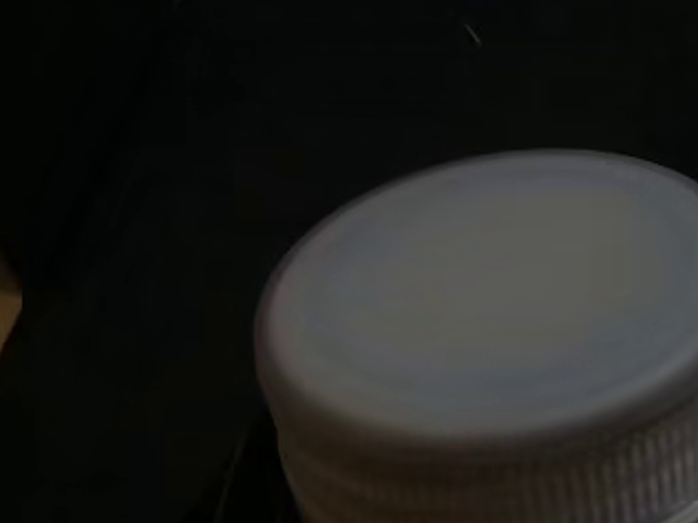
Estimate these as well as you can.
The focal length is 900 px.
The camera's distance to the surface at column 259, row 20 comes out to 0.614 metres.
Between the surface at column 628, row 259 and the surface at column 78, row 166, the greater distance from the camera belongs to the surface at column 78, row 166.
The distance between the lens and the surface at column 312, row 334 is 0.068 metres.
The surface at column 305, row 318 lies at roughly 0.068 metres from the camera.
